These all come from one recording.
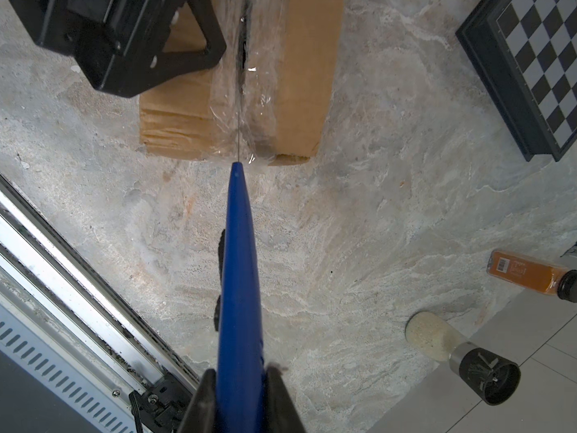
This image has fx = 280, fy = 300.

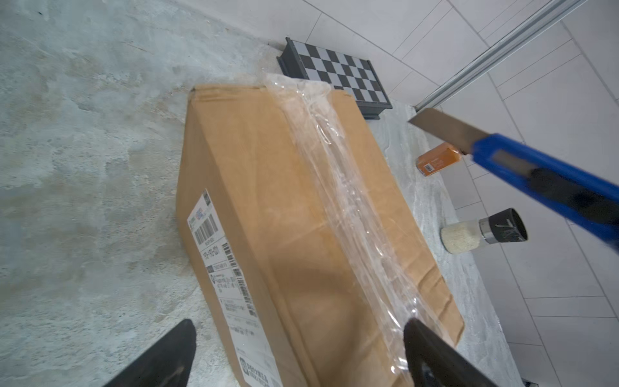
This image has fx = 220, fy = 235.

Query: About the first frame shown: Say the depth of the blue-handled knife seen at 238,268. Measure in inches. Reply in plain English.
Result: 3.5 in or so.
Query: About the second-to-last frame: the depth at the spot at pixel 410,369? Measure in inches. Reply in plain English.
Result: The camera is 21.4 in from the spot at pixel 410,369.
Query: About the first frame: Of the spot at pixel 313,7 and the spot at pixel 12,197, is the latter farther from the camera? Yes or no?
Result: Yes
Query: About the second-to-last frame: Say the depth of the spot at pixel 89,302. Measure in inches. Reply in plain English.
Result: 11.6 in, roughly.
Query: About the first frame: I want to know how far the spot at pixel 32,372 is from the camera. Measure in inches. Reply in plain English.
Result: The spot at pixel 32,372 sits about 10.9 in away.
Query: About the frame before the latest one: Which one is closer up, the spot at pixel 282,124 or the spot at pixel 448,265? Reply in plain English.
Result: The nearer one is the spot at pixel 282,124.
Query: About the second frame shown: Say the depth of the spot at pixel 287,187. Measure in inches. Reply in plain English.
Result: The depth is 4.4 in.
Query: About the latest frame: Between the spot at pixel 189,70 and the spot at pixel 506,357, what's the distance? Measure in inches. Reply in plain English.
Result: Somewhere around 32.0 in.
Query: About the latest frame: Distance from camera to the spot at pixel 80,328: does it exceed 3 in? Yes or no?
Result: Yes
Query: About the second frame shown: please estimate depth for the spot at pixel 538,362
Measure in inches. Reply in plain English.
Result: Looks like 20.0 in.
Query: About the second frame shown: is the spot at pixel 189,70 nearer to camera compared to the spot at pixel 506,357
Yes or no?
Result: Yes
